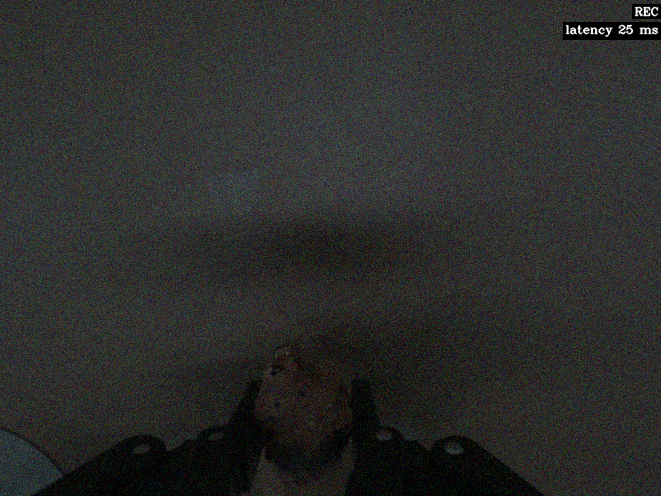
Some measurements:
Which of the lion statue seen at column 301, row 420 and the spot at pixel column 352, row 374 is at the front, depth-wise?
The lion statue seen at column 301, row 420
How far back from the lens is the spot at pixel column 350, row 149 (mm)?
185 mm
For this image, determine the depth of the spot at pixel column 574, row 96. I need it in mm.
183 mm
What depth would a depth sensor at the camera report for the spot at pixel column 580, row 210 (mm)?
191 mm
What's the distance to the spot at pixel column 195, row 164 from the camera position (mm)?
185 mm
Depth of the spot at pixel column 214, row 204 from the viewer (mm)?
188 mm
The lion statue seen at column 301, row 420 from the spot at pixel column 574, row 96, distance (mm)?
184 mm
